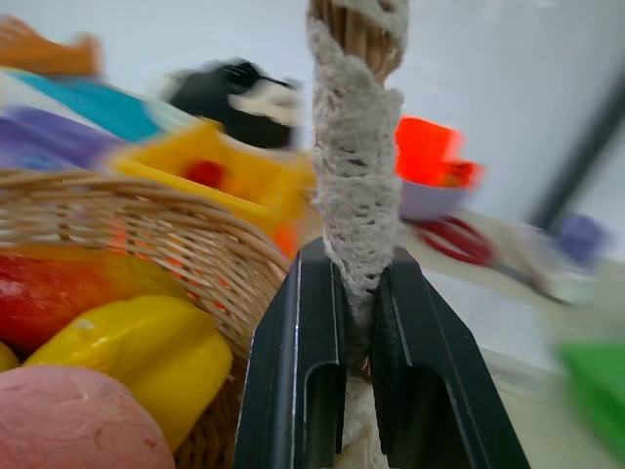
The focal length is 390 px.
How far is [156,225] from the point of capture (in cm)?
20.9

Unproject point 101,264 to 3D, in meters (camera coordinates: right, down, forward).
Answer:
(-0.102, 0.015, 0.188)

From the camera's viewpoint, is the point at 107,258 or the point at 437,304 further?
the point at 107,258

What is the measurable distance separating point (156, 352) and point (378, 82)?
143 millimetres

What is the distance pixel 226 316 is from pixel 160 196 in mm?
73

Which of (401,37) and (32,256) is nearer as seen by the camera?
(401,37)

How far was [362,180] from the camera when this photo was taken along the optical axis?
2.65 inches

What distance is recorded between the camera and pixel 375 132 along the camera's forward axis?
6.6 cm

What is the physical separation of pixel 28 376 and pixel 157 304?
0.06 m

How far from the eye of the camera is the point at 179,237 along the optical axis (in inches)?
8.34

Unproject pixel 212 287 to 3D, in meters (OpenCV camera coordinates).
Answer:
(-0.052, 0.029, 0.212)

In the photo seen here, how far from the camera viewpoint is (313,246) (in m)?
0.08

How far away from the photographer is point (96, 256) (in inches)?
7.56

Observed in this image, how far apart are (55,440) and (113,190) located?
0.13 m

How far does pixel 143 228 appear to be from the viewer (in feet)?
0.69

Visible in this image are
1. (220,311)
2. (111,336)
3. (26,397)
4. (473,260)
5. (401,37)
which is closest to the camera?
(401,37)

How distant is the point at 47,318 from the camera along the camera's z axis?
6.72 inches

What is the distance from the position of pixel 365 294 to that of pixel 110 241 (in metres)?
0.18

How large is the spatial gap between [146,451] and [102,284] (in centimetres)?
8.9

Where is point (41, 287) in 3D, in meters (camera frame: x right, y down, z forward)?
(-0.122, 0.024, 0.174)

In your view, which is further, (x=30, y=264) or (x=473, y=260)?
(x=473, y=260)

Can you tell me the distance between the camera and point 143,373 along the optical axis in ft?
0.51

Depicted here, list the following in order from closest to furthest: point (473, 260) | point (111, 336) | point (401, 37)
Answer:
point (401, 37) < point (111, 336) < point (473, 260)
